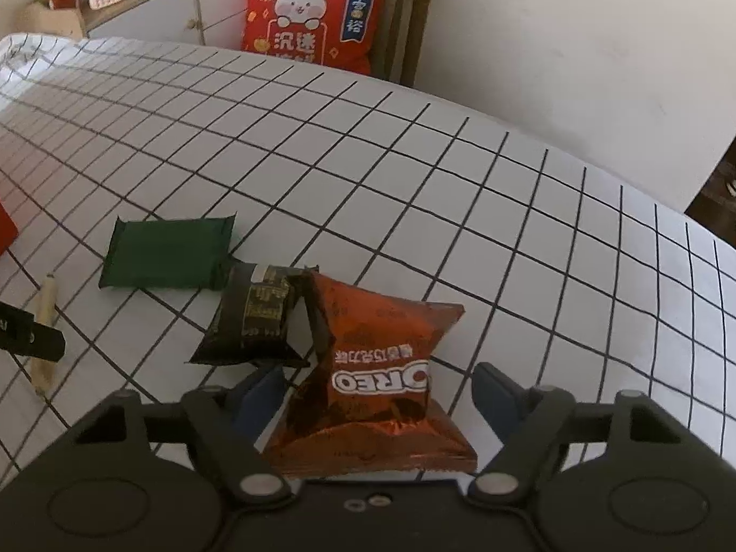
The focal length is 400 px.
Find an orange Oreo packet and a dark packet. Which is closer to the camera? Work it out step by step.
Orange Oreo packet: pixel (363, 413), depth ≈ 13.5 cm
Dark packet: pixel (247, 328), depth ≈ 16.9 cm
Depths: 13.5 < 16.9
Answer: orange Oreo packet
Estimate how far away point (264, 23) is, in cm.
78.3
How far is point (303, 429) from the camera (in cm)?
13.9
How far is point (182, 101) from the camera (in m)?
0.324
